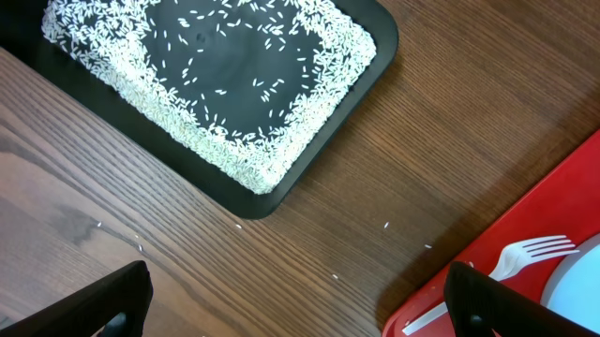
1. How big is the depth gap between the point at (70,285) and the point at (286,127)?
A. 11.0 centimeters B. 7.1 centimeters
B
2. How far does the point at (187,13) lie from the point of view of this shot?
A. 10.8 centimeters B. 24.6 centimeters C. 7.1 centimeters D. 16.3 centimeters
B
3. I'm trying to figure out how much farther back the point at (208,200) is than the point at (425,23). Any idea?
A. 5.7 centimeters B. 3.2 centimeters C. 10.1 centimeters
A
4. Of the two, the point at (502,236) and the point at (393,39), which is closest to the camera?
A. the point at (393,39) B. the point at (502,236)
A
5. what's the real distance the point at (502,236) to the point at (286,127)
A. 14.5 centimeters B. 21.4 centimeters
B
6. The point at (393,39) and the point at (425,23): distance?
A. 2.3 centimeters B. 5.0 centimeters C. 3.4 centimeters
C
